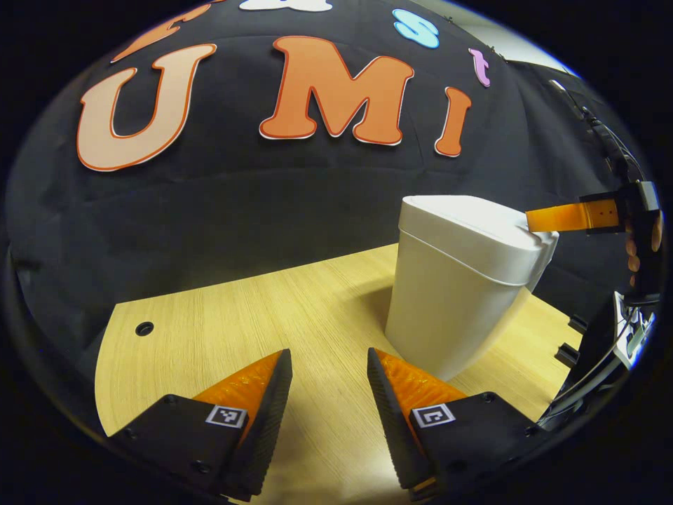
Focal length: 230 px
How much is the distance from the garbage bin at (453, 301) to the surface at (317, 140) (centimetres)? 40.1
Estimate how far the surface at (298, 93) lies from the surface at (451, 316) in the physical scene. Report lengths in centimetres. 47.8
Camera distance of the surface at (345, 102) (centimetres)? 37.0
